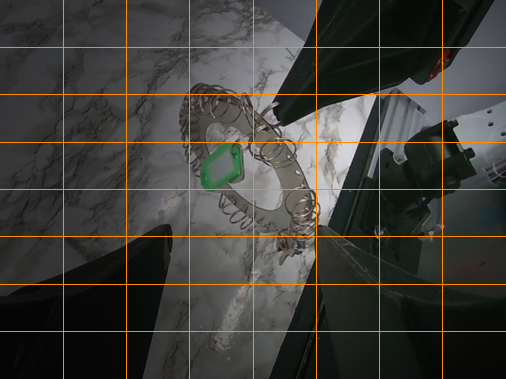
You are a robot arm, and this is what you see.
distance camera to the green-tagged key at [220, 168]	18.6 cm
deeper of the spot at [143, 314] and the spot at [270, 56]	the spot at [270, 56]
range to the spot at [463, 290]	49.6 cm
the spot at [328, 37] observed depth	15.0 cm
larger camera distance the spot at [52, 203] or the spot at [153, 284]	the spot at [52, 203]
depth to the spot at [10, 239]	28.5 cm
